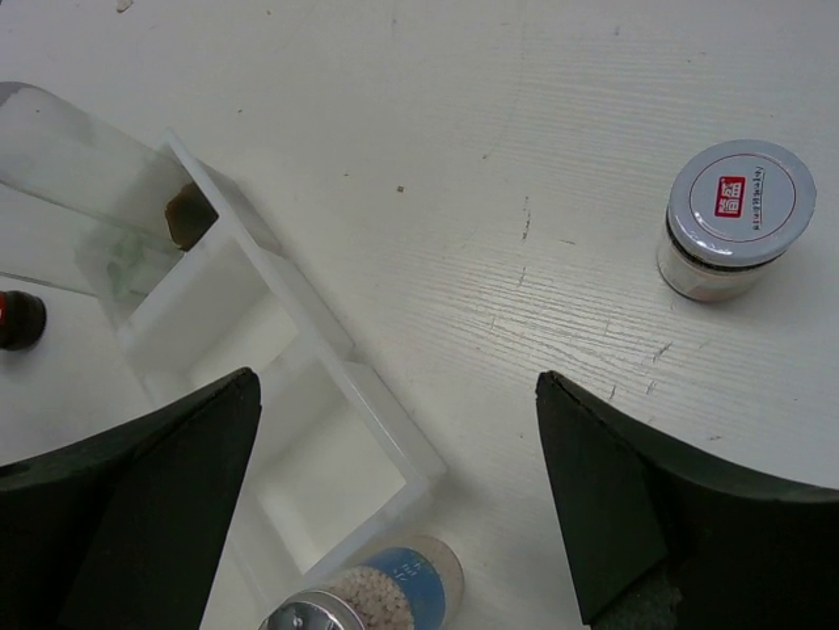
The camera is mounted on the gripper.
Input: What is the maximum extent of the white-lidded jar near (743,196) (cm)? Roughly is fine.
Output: 10
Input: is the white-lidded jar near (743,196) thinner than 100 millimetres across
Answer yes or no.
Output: Yes
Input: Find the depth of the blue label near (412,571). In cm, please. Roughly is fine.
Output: 30
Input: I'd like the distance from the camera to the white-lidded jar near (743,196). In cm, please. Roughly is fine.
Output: 24
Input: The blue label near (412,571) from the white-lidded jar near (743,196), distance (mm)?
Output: 268
